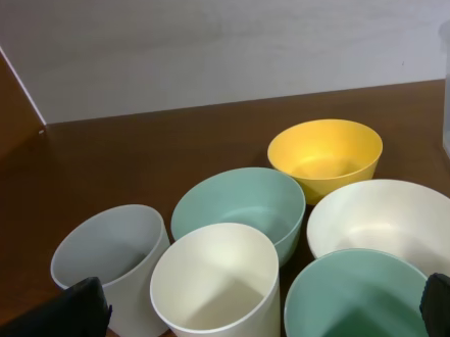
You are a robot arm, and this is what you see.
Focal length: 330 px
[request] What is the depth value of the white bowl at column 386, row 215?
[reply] Somewhere near 29.6 centimeters.
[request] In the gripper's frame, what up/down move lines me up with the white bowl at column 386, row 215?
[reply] Shift 8.9 centimeters down.
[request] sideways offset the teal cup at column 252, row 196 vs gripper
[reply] 1.7 centimeters to the left or so.
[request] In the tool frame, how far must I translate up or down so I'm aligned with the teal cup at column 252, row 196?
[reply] Move the gripper 9.9 centimeters down.
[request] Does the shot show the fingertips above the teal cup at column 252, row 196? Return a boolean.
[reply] False.
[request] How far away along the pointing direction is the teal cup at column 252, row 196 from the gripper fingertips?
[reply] 23.1 centimeters more.
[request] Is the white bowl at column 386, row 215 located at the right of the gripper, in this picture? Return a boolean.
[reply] true
